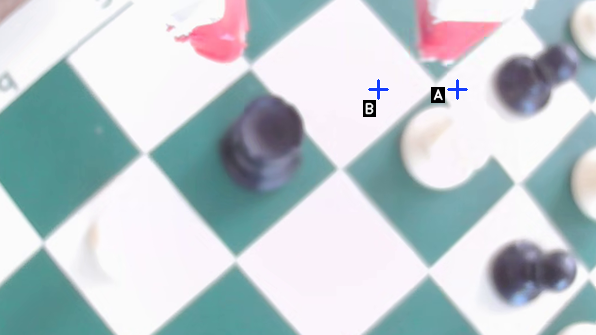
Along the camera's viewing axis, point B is 0.193 meters out.
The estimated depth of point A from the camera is 0.195 meters.
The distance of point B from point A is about 0.023 meters.
